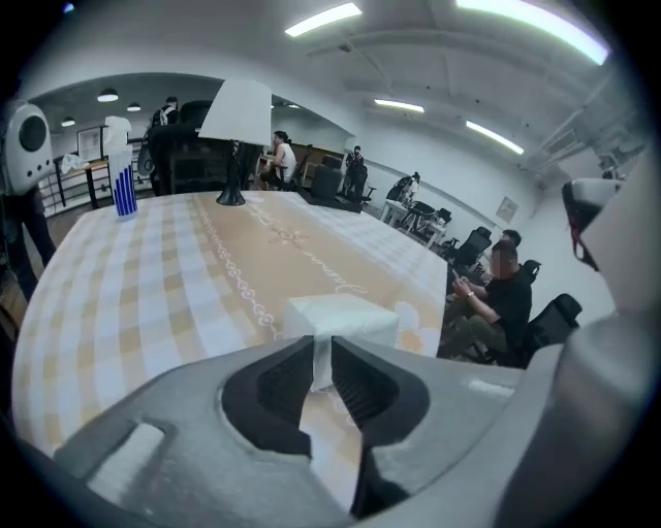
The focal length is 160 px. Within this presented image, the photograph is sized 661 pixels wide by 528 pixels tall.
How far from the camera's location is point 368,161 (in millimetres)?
4420

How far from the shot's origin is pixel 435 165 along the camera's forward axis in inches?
131.43

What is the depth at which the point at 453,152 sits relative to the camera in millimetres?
2910

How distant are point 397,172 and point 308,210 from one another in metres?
4.77

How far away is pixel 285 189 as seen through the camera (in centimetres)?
254.1

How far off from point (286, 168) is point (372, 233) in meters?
2.28

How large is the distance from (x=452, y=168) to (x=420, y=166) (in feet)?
2.88

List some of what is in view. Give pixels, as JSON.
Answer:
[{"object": "tissue", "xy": [321, 370]}, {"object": "holder", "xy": [346, 315]}]

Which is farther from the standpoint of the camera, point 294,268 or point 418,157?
point 418,157

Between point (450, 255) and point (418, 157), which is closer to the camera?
point (450, 255)

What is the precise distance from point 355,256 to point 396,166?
4.95m

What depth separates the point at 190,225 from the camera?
28.8 centimetres

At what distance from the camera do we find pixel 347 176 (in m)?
3.41

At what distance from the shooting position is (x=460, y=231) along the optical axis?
3.50 metres

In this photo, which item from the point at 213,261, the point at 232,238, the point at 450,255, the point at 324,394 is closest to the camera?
the point at 324,394

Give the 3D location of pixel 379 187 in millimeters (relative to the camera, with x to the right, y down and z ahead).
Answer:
(1670, -2342, 4510)

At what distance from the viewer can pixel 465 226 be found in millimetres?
3375

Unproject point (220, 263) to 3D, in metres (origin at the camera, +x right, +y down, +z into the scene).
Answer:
(-0.180, 0.004, 0.235)
